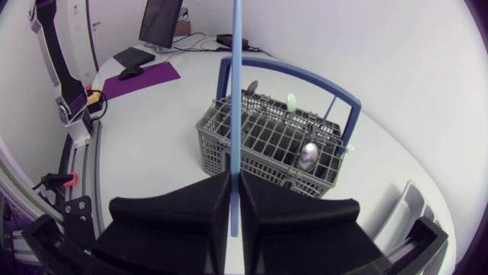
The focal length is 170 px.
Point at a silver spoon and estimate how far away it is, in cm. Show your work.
Location: (307, 155)
Opposite edges: (302, 170), (315, 144)
Apparent size = √((315 - 302)² + (170 - 144)²) = 29 px
Physical size ≈ 3.5 cm
Depth = focal length × physical size / apparent size = 170 × 3.5 / 29 = 20.5 cm
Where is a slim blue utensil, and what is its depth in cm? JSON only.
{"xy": [236, 91], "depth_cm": 10.0}
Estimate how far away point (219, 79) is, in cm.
26.3
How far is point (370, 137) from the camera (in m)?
0.45
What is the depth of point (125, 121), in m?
0.44
